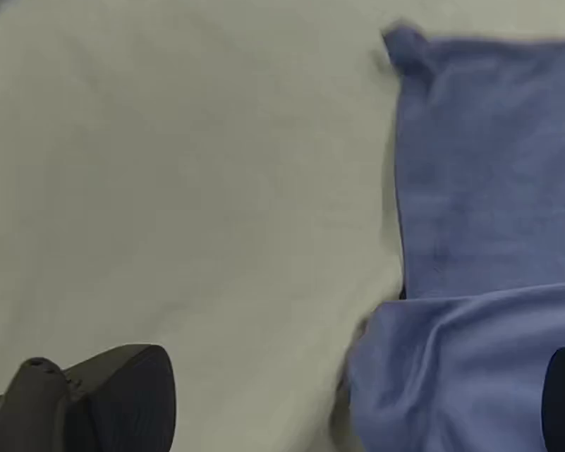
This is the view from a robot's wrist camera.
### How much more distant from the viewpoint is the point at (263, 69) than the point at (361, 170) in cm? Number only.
6.6

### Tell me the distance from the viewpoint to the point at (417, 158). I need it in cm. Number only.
22.3

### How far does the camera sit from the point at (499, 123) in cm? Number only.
23.1

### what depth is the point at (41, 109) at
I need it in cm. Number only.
31.9

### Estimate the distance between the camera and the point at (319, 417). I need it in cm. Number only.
16.5

